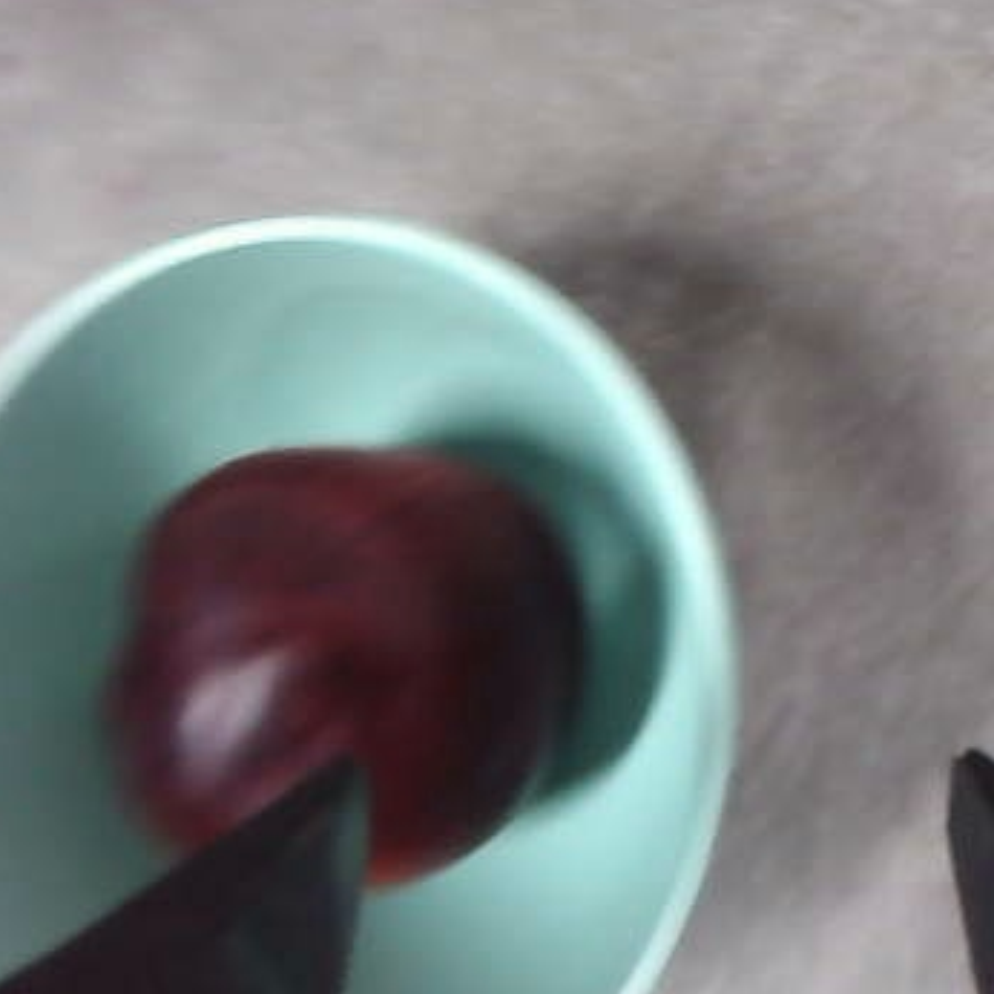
the bowl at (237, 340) along-axis offset from fingertips (centimetres): 8.1
L/R of the bowl w.r.t. gripper: left
Hand cam up/down from the gripper axis for the bowl: up
